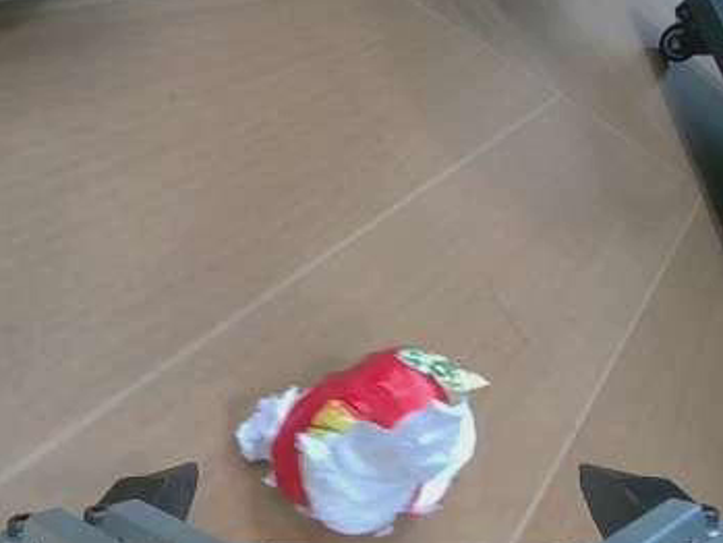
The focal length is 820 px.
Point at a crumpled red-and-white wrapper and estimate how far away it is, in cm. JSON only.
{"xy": [365, 440], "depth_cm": 23.6}
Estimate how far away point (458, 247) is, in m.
0.423
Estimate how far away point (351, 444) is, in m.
0.239
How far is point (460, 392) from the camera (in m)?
0.276
